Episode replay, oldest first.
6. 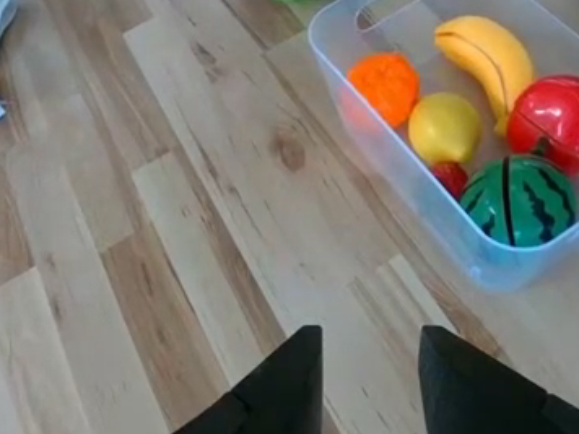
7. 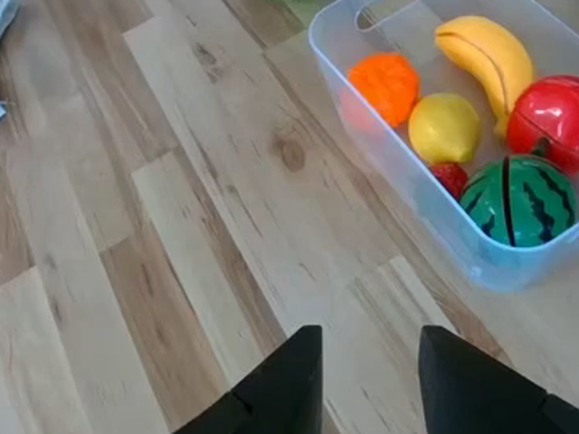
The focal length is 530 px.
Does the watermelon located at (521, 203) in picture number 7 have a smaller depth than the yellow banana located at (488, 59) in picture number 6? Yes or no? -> Yes.
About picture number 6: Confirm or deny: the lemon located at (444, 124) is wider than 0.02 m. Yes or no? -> Yes.
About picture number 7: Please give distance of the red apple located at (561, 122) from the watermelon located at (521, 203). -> 0.061 m.
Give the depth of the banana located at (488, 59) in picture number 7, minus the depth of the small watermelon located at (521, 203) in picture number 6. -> 0.053 m.
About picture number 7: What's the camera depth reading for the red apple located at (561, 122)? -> 0.297 m.
